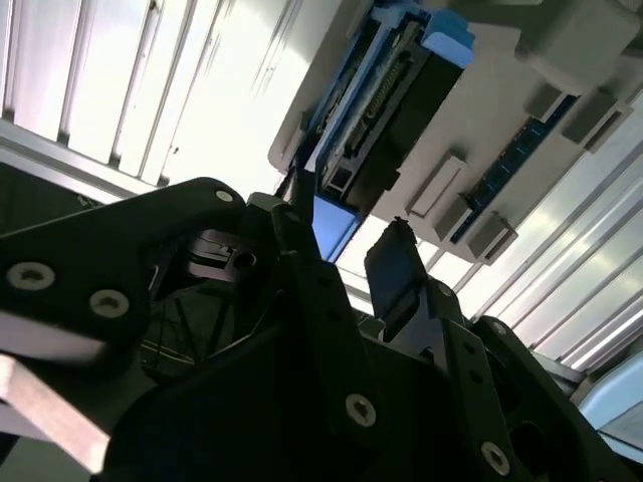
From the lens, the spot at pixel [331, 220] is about 15.8 cm away.
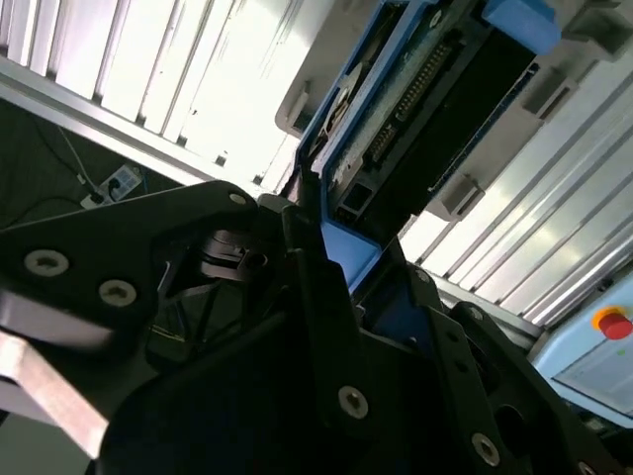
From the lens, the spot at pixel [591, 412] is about 53.1 cm away.
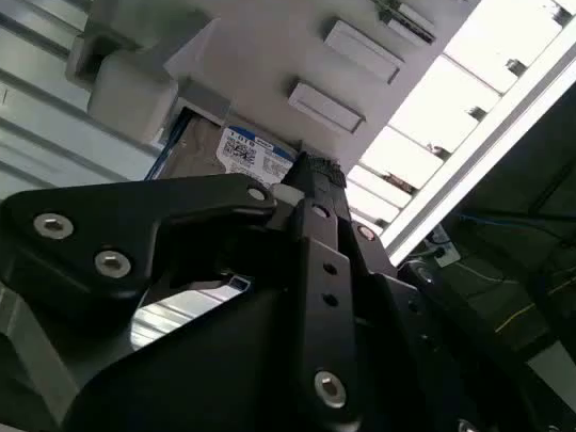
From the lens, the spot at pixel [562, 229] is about 129.3 cm away.
